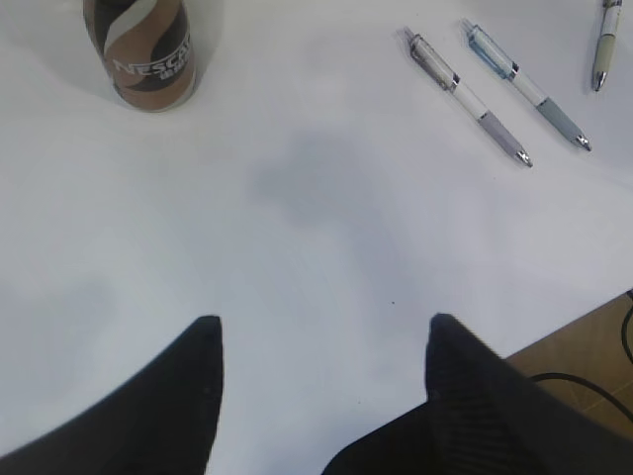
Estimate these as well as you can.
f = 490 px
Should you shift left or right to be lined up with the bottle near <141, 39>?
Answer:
Hmm, left.
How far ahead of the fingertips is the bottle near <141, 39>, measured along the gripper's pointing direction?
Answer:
Approximately 0.182 m.
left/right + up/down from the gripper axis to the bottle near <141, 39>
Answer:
The gripper should go 0.098 m to the left and 0.070 m up.
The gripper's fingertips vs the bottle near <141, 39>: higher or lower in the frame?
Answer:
In the frame, the gripper's fingertips appear lower than the bottle near <141, 39>.
